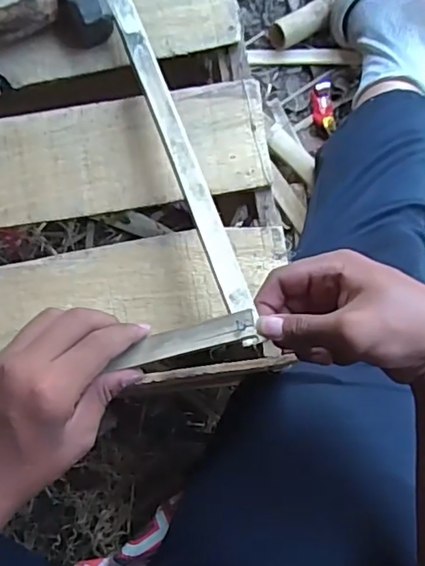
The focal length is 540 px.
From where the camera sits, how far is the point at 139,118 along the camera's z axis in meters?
0.480

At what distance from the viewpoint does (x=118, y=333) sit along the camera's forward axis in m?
0.340

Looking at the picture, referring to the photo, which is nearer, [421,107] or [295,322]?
[295,322]

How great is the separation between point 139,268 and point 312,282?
148mm

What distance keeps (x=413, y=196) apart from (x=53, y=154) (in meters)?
0.399

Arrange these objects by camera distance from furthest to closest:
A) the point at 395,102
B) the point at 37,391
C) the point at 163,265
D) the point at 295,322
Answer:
1. the point at 395,102
2. the point at 163,265
3. the point at 295,322
4. the point at 37,391

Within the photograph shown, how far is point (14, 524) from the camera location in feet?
2.321

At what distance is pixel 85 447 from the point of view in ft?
1.082

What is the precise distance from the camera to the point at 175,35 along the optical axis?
0.503 meters

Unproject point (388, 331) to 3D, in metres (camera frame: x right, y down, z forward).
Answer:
(0.104, 0.031, 0.334)

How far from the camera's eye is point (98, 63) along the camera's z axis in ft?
1.614

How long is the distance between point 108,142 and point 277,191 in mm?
399

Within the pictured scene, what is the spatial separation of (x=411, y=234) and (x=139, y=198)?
29.2 cm

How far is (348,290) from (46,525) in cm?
58.6

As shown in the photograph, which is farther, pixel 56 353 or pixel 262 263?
pixel 262 263

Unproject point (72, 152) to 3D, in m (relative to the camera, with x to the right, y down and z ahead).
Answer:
(-0.119, -0.106, 0.475)

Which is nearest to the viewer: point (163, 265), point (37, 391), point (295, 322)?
point (37, 391)

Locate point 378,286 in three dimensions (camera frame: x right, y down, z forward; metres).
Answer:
(0.102, 0.005, 0.353)

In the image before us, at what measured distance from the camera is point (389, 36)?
0.806 m

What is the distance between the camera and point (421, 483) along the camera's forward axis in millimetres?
368

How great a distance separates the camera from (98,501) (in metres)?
0.675

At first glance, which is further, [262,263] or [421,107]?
[421,107]

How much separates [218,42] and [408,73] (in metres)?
0.353
